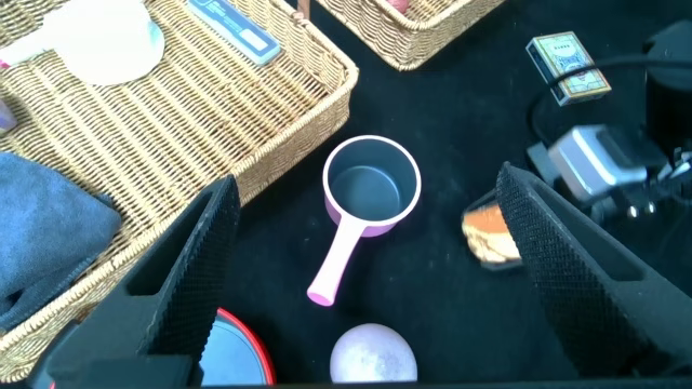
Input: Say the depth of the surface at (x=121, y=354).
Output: 2.6 in
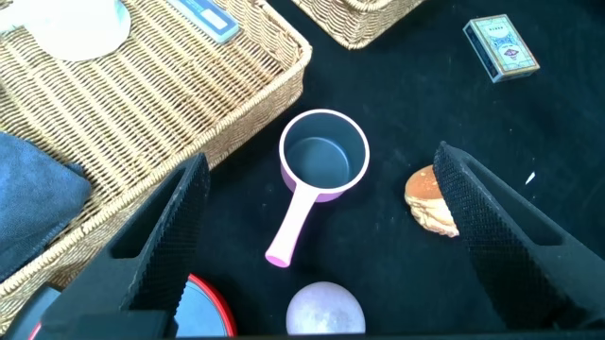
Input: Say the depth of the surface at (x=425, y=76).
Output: 15.7 in
